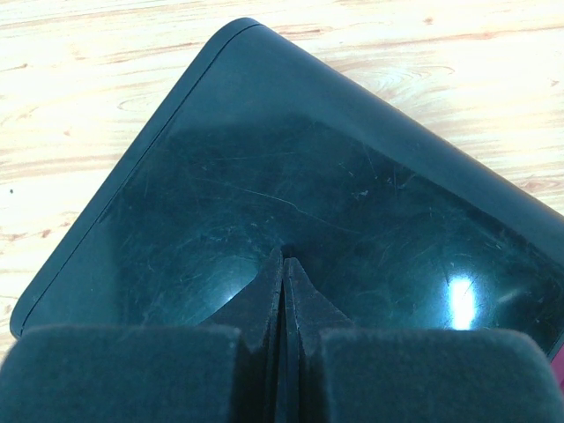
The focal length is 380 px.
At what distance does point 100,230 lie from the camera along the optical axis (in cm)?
16.2

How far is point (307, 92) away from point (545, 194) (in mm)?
275

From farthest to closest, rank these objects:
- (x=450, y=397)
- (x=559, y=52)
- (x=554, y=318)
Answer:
(x=559, y=52) → (x=554, y=318) → (x=450, y=397)

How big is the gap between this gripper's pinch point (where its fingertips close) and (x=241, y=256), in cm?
2.0

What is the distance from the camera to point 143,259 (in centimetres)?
15.9

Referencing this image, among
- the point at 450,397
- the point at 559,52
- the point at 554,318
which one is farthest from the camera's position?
the point at 559,52

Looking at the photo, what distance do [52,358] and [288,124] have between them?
13.3 cm

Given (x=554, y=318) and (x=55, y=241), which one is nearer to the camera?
(x=554, y=318)

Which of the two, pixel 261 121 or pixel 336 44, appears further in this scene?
pixel 336 44

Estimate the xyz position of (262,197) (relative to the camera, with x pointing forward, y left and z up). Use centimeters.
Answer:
(15.5, 0.8, 0.6)

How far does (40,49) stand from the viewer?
388 millimetres

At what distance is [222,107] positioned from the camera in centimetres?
15.7

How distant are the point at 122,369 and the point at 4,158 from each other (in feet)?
1.441

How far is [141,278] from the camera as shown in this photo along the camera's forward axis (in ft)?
0.522

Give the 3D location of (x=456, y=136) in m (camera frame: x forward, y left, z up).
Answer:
(0.335, -0.156, 0.067)

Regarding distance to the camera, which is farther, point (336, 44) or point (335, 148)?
point (336, 44)

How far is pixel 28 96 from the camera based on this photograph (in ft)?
1.258

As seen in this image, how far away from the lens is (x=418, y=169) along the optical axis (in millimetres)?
151

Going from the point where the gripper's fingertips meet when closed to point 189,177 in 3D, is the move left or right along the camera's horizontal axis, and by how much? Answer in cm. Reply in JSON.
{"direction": "left", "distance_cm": 4.0}

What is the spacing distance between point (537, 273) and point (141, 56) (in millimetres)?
376

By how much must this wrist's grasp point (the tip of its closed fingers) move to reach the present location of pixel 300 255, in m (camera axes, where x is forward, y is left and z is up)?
(0.004, -0.006, 0.003)

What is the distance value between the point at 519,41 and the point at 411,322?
0.321 m

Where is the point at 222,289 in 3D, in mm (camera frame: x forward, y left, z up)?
(155, 24, -32)

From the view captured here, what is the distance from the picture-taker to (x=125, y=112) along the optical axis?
37.1cm

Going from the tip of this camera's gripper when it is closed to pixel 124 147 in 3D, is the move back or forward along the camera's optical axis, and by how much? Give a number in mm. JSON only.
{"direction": "forward", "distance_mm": 218}

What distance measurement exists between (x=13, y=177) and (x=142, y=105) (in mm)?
146

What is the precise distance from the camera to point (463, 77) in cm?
34.1
